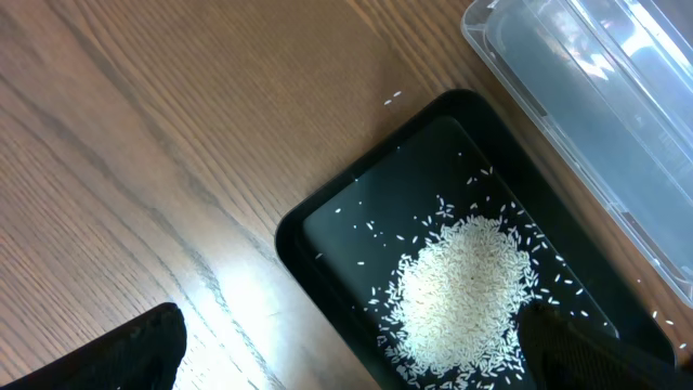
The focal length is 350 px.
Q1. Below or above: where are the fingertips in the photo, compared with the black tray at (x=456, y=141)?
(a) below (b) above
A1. (a) below

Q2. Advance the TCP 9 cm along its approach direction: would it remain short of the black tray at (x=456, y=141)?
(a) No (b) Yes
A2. (b) Yes

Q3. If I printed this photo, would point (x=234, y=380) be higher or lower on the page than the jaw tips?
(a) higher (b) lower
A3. (b) lower

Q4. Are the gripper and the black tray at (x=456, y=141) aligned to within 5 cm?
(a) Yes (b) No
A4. (b) No

